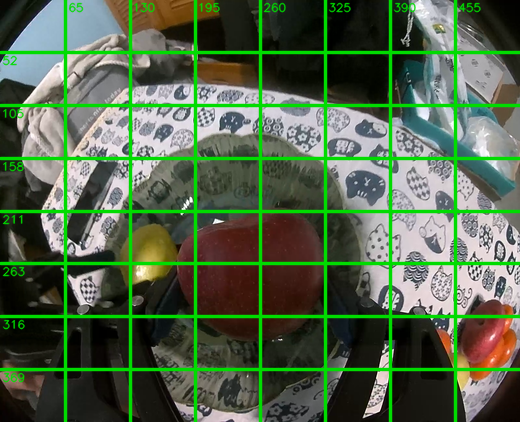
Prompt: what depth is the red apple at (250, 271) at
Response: around 7.2 centimeters

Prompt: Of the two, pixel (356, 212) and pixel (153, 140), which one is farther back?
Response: pixel (153, 140)

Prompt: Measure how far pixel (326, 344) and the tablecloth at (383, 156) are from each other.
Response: around 18.6 centimeters

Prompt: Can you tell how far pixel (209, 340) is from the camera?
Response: around 15.8 centimeters

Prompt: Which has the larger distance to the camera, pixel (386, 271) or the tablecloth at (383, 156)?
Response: the tablecloth at (383, 156)

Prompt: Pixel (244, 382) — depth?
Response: around 12.0 centimeters

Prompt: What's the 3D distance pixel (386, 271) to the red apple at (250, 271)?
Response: around 13.9 centimeters

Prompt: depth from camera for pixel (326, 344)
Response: around 12.3 centimeters

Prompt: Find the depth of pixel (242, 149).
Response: around 23.9 centimeters

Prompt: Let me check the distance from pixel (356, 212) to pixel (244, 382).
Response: around 17.6 centimeters

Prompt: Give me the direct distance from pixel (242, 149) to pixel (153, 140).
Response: around 16.9 centimeters

